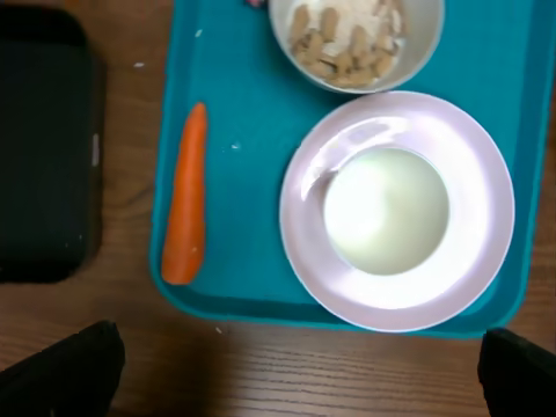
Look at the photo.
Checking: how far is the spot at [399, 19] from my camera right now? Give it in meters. I'd estimate 0.284 m.
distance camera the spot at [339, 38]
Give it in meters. Approximately 0.287 m.
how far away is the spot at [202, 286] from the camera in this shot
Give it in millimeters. I'd estimate 307 mm.
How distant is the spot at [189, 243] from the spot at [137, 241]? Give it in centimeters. ~5.3 cm
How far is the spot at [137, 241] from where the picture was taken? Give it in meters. Looks like 0.308 m.
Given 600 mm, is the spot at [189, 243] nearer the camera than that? Yes.
